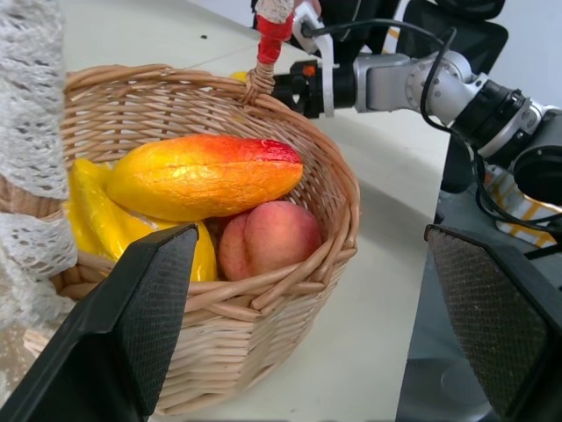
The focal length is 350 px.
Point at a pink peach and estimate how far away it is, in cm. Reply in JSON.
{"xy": [268, 245], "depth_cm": 20.5}
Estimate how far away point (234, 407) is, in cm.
19.0
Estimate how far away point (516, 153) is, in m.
0.312
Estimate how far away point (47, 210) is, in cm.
9.0
